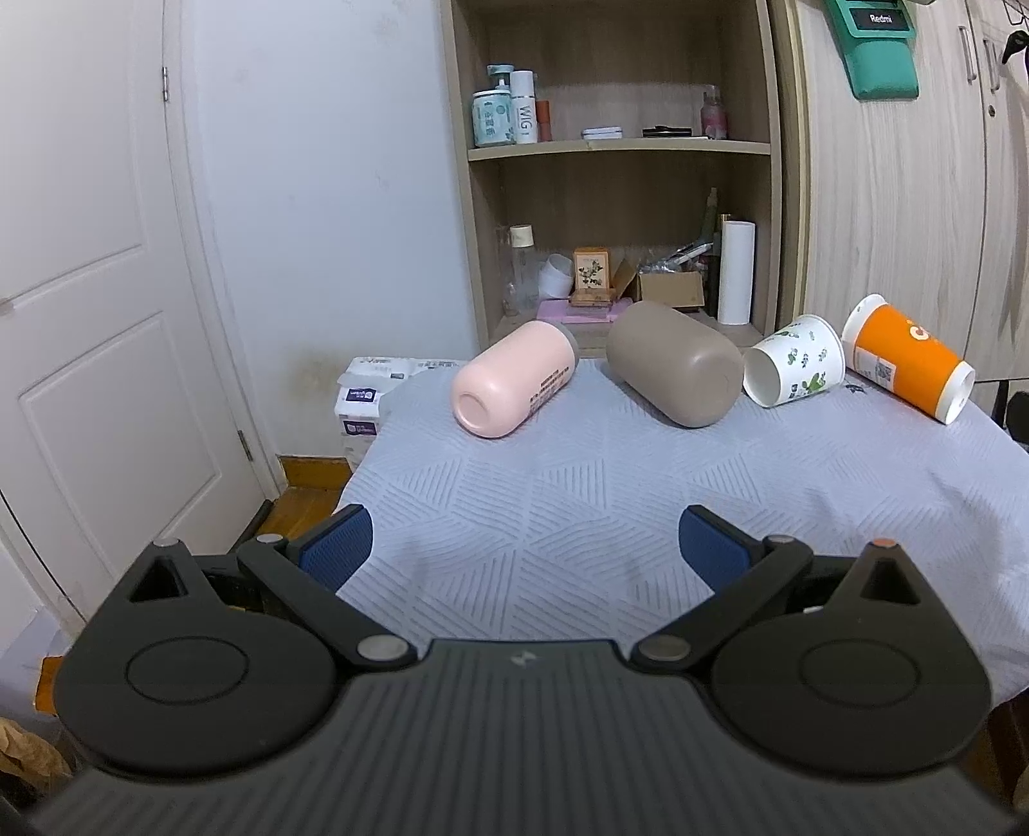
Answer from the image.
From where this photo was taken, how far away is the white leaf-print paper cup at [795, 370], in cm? 34.8 centimetres
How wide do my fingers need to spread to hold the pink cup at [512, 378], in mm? 61 millimetres
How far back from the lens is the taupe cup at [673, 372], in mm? 336 millimetres
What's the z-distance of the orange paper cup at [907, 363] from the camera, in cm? 33.4 centimetres
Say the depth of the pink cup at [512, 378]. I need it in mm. 355 millimetres
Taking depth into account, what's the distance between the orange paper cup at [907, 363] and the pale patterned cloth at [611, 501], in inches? 12.5 inches
